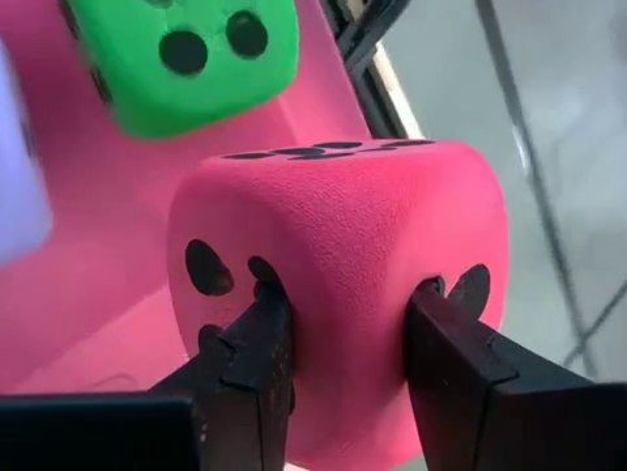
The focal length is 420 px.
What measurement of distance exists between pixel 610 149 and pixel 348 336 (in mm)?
2542

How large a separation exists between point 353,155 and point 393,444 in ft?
0.23

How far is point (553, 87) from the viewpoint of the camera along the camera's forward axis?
69.43 inches

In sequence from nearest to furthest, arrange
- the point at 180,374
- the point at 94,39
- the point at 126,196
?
the point at 180,374, the point at 94,39, the point at 126,196

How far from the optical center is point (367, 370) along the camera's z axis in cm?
9.1

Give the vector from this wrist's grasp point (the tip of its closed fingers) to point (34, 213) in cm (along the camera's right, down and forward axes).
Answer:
(-10.8, -2.5, 3.8)

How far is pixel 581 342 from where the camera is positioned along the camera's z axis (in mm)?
2514

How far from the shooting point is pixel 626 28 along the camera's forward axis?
1891 millimetres

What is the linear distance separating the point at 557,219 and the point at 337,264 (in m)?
2.28

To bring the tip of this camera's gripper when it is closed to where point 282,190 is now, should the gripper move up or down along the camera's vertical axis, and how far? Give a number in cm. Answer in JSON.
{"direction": "up", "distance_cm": 2.8}

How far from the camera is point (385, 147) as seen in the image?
11.4 centimetres

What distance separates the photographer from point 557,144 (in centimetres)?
188.0

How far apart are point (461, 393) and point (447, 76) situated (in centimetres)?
160.3

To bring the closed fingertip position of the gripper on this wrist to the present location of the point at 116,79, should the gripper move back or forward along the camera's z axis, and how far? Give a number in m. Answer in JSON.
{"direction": "forward", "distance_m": 0.039}

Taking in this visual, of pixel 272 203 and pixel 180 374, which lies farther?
pixel 272 203

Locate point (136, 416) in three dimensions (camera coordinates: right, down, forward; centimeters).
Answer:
(-1.4, 1.4, 3.4)

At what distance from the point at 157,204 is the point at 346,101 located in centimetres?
11.7

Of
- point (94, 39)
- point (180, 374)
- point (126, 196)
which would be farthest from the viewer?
point (126, 196)

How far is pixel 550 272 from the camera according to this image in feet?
7.11

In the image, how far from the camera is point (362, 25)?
247 millimetres

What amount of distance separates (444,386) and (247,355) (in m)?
0.04

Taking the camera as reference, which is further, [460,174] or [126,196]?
[126,196]

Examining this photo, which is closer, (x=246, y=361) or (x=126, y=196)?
(x=246, y=361)

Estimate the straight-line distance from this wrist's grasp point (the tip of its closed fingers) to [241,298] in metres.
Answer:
0.03

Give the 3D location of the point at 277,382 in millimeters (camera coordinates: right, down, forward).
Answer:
(-6, 25, 74)

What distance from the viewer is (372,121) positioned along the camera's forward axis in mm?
276

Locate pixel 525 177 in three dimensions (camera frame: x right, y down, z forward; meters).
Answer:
(0.929, -0.255, 1.855)
